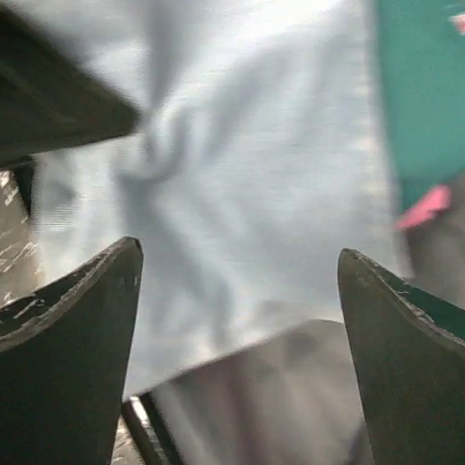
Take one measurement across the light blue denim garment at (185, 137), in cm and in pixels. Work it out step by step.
Actual size ≈ 20.0 cm
Endpoints: (39, 173), (378, 90)
Size in pixels = √((378 - 39)² + (173 - 90)²) = 349 px
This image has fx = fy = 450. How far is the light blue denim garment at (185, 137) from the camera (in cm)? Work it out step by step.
Depth = focal length × actual size / size in pixels = 450 × 20.0 / 349 = 25.8 cm
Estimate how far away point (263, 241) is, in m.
0.27
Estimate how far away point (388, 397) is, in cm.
9.8
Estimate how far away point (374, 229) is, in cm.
27.7
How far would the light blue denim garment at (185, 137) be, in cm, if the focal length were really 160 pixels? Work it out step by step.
Depth = focal length × actual size / size in pixels = 160 × 20.0 / 349 = 9.2 cm
